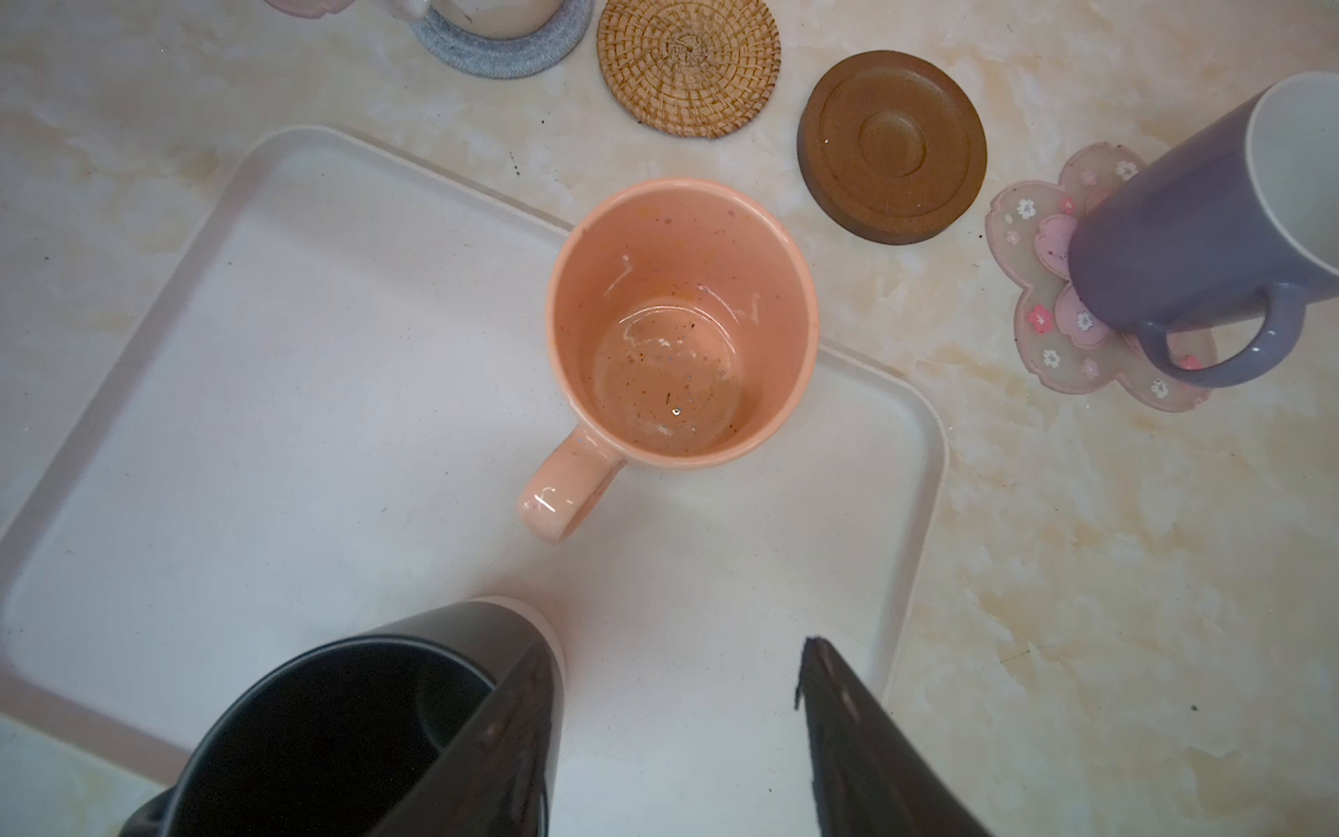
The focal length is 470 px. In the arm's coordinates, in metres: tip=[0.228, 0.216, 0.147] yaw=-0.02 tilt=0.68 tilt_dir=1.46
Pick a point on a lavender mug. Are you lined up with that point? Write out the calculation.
Lavender mug: at (1211, 245)
Where the gripper would land if it went straight down: (652, 583)
Offset right in the picture ≈ 0.237 m
Offset up in the picture ≈ 0.139 m
Picture right, in the arm's axes = (cos(yaw), sin(yaw)) = (cos(-0.02), sin(-0.02)) = (1.000, -0.020)
Picture up, in the arm's axes = (-sin(yaw), cos(yaw)) = (0.020, 1.000)
Move = offset right * picture right + offset up * picture up = 0.237 * (1.000, -0.020) + 0.139 * (0.020, 1.000) = (0.240, 0.134) m
Target = tip + move = (0.228, 0.216) + (0.240, 0.134) = (0.468, 0.350) m
Distance to move = sqrt(0.240^2 + 0.134^2) = 0.275 m
Lined up (within 0.02 m)? 0.275 >= 0.02, so no
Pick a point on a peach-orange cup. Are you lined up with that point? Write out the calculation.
Peach-orange cup: at (681, 289)
Where the gripper would land if it went straight down: (652, 583)
Offset right in the picture ≈ 0.009 m
Offset up in the picture ≈ 0.127 m
Picture right, in the arm's axes = (cos(yaw), sin(yaw)) = (cos(-0.02), sin(-0.02)) = (1.000, -0.020)
Picture up, in the arm's axes = (-sin(yaw), cos(yaw)) = (0.020, 1.000)
Move = offset right * picture right + offset up * picture up = 0.009 * (1.000, -0.020) + 0.127 * (0.020, 1.000) = (0.012, 0.127) m
Target = tip + move = (0.228, 0.216) + (0.012, 0.127) = (0.240, 0.343) m
Distance to move = sqrt(0.012^2 + 0.127^2) = 0.128 m
Lined up (within 0.02 m)? 0.128 >= 0.02, so no
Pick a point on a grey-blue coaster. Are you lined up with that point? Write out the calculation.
Grey-blue coaster: at (481, 56)
Where the gripper would land if it went straight down: (652, 583)
Offset right in the picture ≈ -0.103 m
Offset up in the picture ≈ 0.267 m
Picture right, in the arm's axes = (cos(yaw), sin(yaw)) = (cos(-0.02), sin(-0.02)) = (1.000, -0.020)
Picture up, in the arm's axes = (-sin(yaw), cos(yaw)) = (0.020, 1.000)
Move = offset right * picture right + offset up * picture up = -0.103 * (1.000, -0.020) + 0.267 * (0.020, 1.000) = (-0.098, 0.269) m
Target = tip + move = (0.228, 0.216) + (-0.098, 0.269) = (0.130, 0.485) m
Distance to move = sqrt((-0.098)^2 + 0.269^2) = 0.286 m
Lined up (within 0.02 m)? 0.286 >= 0.02, so no
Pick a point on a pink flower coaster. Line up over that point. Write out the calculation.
Pink flower coaster: at (1071, 350)
Where the gripper would land if it went straight down: (652, 583)
Offset right in the picture ≈ 0.238 m
Offset up in the picture ≈ 0.118 m
Picture right, in the arm's axes = (cos(yaw), sin(yaw)) = (cos(-0.02), sin(-0.02)) = (1.000, -0.020)
Picture up, in the arm's axes = (-sin(yaw), cos(yaw)) = (0.020, 1.000)
Move = offset right * picture right + offset up * picture up = 0.238 * (1.000, -0.020) + 0.118 * (0.020, 1.000) = (0.240, 0.113) m
Target = tip + move = (0.228, 0.216) + (0.240, 0.113) = (0.468, 0.329) m
Distance to move = sqrt(0.240^2 + 0.113^2) = 0.265 m
Lined up before moving (within 0.02 m)? 0.265 >= 0.02, so no
